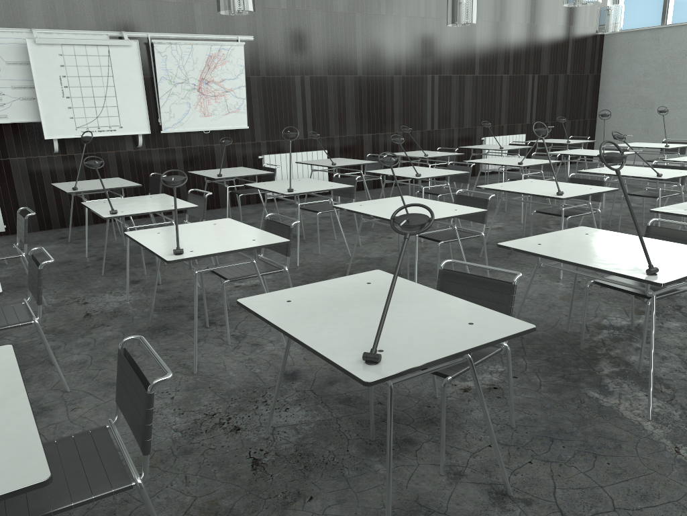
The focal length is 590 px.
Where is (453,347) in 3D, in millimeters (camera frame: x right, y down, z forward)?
(340, 276, 1832)

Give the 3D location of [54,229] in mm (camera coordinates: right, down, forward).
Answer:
(-3507, -345, 7208)

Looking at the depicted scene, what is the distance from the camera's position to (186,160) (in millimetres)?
7909

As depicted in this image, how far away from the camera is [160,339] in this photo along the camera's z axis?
3704 millimetres

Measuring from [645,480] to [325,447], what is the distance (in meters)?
1.24

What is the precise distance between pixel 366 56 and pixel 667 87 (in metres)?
6.03

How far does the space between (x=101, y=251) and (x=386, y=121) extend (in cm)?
517

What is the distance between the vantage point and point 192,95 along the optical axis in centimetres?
767

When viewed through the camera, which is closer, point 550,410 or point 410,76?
point 550,410

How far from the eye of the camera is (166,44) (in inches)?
289

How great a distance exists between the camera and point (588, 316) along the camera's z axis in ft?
12.6

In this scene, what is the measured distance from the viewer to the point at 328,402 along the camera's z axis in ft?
9.45

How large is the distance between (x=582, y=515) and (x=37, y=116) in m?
6.91

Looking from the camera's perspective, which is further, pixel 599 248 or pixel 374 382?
pixel 599 248

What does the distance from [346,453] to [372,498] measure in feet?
0.98

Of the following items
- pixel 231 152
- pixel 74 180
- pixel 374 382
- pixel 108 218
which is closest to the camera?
pixel 374 382

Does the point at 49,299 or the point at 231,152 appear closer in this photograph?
the point at 49,299

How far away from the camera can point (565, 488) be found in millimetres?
2207

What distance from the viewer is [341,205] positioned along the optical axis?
4.38 meters

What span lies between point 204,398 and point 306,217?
15.4 ft

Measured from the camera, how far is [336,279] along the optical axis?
2572 millimetres

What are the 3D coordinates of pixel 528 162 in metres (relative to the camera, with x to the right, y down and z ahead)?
(2.11, -1.09, 6.80)

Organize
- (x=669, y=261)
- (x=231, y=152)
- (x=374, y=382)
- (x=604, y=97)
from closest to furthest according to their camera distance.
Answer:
1. (x=374, y=382)
2. (x=669, y=261)
3. (x=231, y=152)
4. (x=604, y=97)
